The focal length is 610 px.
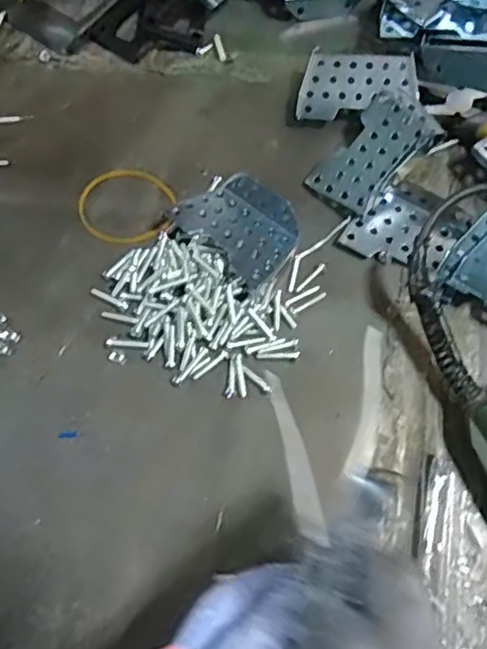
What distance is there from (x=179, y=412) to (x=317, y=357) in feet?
0.257

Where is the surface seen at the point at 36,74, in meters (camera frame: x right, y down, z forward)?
(-0.138, -0.168, 0.407)

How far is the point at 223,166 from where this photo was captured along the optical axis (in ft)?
1.239

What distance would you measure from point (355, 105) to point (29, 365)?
24.5 cm

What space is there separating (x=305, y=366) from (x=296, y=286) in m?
0.046

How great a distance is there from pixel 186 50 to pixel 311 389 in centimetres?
24.9

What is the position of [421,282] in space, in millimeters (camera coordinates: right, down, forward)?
(90, -21, 302)

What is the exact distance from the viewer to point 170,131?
15.04 inches

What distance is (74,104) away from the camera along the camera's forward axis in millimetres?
396

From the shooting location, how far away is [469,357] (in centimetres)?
32.8

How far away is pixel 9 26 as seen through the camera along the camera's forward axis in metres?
0.427

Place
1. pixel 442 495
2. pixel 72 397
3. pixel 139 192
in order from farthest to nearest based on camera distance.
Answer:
pixel 139 192, pixel 72 397, pixel 442 495

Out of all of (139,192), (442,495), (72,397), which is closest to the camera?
(442,495)

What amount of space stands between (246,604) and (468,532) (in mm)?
135

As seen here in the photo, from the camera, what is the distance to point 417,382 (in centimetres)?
32.3

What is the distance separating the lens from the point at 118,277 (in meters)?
0.348

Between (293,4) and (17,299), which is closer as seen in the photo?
(17,299)

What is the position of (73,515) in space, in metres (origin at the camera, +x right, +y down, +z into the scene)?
(-0.083, 0.093, 0.315)

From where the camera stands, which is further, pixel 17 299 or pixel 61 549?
pixel 17 299

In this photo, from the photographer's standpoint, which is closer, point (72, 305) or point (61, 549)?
point (61, 549)

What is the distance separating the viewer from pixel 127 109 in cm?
38.8

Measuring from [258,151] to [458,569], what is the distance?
25.9cm

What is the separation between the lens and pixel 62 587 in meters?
0.304
